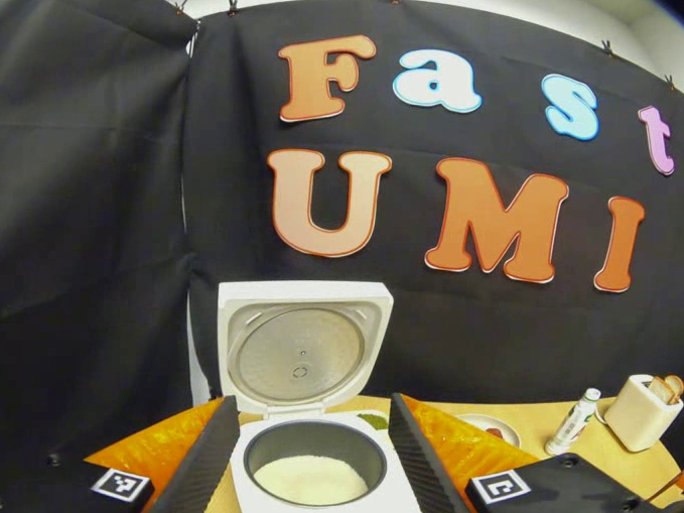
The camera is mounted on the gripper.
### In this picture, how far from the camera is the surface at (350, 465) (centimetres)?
45.5 cm, roughly.

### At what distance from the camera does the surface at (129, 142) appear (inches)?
Roughly 23.0 in.

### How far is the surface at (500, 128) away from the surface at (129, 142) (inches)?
The distance is about 34.6 in.

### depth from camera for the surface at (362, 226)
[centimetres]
The camera is 73.8 cm from the surface at (362, 226).

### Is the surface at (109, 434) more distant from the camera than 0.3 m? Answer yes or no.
Yes.

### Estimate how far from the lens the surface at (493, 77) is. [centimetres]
63.6 cm from the camera.

